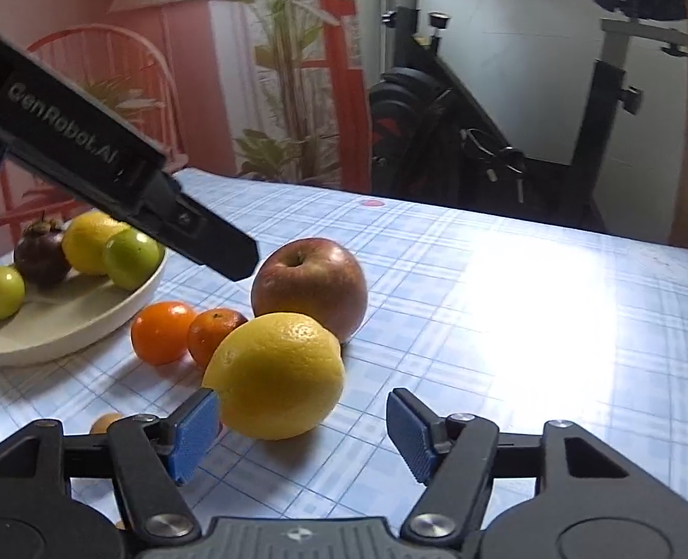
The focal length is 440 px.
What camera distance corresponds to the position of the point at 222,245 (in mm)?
158

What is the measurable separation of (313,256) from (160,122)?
824 millimetres

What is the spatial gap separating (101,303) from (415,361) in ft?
0.776

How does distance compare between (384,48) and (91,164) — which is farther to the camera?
(384,48)

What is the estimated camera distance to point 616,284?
29.6 centimetres

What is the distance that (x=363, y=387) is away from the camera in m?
0.232

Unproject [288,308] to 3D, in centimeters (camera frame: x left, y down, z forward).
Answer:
(2.8, 1.5, 22.8)

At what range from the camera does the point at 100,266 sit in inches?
13.25

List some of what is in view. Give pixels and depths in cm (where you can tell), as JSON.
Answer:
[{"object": "counter", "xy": [544, 311], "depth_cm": 27.6}, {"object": "lemon", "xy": [279, 377], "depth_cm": 17.8}, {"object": "plate", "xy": [21, 347]}]

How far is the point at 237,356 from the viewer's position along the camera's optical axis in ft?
0.597

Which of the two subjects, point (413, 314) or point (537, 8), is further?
point (537, 8)

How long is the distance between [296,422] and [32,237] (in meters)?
0.300

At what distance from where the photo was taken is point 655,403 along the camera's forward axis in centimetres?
19.3

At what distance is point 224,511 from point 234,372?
61 mm

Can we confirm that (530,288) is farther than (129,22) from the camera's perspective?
No

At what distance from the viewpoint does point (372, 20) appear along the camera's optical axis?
1308 mm

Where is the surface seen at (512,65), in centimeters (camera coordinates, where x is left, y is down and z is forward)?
(-49.7, -61.3, 114.3)

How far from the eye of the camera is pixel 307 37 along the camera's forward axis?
995 millimetres
